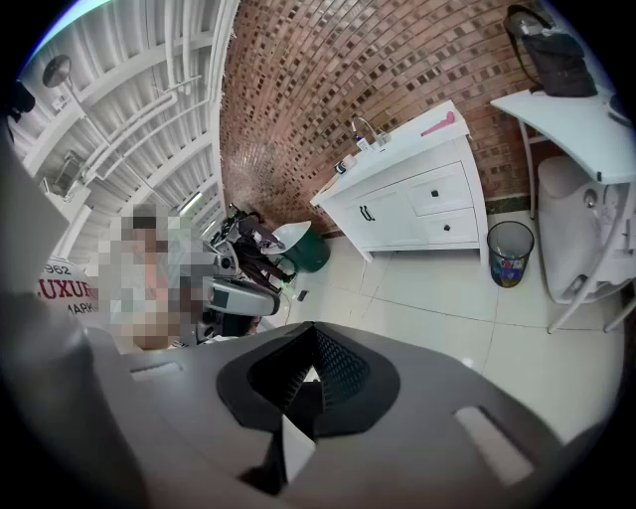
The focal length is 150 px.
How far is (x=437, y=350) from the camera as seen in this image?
572 millimetres

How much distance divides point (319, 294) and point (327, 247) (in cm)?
71.0

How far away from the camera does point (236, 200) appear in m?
3.65

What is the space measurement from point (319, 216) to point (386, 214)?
137.1 cm

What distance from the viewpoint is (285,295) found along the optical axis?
2.15 metres

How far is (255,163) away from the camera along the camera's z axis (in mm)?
1931

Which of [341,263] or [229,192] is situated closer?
[341,263]

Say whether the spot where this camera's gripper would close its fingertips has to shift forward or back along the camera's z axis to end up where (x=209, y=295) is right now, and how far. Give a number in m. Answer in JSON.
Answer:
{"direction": "forward", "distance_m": 0.055}

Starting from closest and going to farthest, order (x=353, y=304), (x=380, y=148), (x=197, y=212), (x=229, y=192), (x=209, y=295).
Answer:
1. (x=209, y=295)
2. (x=380, y=148)
3. (x=353, y=304)
4. (x=229, y=192)
5. (x=197, y=212)

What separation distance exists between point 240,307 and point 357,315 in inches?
44.06

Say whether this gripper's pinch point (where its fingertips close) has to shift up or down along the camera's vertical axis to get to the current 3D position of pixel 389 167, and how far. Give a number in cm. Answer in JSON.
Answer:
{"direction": "up", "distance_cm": 45.0}

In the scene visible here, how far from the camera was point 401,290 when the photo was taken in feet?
3.20

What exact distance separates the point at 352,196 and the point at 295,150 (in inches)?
38.51

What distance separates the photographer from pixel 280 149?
1486 mm

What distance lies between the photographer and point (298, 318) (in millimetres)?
1584

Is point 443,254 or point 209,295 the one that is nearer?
point 209,295

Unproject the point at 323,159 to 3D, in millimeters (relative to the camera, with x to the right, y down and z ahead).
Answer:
(55, -893, 1327)

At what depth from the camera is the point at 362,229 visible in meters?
1.11

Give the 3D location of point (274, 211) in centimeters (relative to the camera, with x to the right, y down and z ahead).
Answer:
(-85.2, -79.6, 286.0)

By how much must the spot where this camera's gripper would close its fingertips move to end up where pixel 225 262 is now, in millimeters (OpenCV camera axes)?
(-147, -34, 119)

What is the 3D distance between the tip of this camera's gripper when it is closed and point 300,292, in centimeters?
184.3

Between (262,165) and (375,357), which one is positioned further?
(262,165)

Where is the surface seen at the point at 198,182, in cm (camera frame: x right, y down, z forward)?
(-293.6, -169.6, 292.4)

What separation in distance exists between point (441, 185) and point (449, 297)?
2.079 feet

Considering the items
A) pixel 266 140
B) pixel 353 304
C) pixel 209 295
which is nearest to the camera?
pixel 209 295

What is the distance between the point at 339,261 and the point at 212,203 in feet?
15.99

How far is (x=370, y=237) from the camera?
1125 mm
